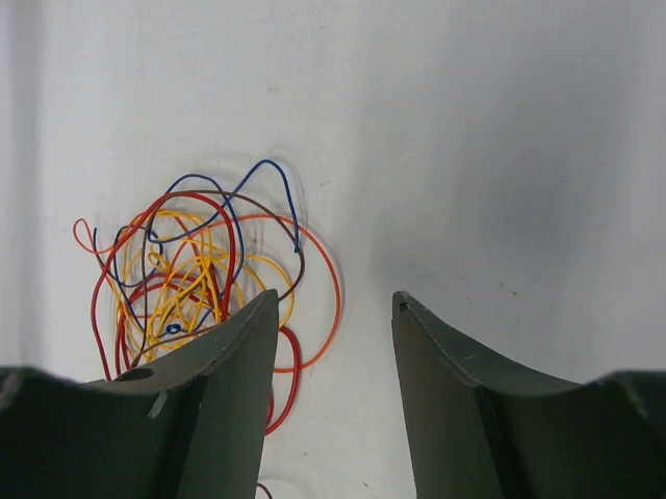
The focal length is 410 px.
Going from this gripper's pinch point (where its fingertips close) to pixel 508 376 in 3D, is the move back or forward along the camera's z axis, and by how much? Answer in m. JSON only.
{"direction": "back", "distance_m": 0.078}

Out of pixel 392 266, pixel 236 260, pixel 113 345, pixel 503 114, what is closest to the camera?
pixel 503 114

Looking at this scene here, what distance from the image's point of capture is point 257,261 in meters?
0.24

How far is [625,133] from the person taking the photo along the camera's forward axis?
5.44 inches

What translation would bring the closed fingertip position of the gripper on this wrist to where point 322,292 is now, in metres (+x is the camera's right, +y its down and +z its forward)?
(-0.007, 0.005, 0.067)

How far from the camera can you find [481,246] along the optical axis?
0.17m

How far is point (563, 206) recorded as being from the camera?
15.0 centimetres

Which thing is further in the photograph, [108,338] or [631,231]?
[108,338]

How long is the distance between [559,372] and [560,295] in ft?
0.10

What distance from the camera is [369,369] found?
0.20 m

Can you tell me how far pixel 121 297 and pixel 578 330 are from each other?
1.041ft

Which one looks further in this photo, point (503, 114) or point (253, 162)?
point (253, 162)

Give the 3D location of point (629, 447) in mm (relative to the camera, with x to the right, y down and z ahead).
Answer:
(24, 16, 33)

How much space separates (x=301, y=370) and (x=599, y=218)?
162 mm

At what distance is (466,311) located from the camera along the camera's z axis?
173 mm

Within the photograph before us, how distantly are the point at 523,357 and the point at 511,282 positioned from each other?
0.099ft

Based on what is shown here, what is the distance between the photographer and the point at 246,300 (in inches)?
9.83

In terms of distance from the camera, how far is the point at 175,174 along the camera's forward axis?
0.28 meters

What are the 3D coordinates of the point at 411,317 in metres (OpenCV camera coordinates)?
(0.020, 0.018, 0.113)

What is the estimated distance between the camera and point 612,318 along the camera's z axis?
0.471ft

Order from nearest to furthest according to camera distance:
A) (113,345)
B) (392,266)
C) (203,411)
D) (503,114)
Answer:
(203,411)
(503,114)
(392,266)
(113,345)

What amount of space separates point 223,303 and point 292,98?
120 millimetres

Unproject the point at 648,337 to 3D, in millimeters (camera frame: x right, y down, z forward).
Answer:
(107, 29, 138)

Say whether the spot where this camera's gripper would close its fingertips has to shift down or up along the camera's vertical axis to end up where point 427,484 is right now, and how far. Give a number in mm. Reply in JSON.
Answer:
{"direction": "down", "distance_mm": 36}

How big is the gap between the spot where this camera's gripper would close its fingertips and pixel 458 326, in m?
0.06

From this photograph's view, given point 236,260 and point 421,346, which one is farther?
point 236,260

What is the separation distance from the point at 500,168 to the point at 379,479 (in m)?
0.16
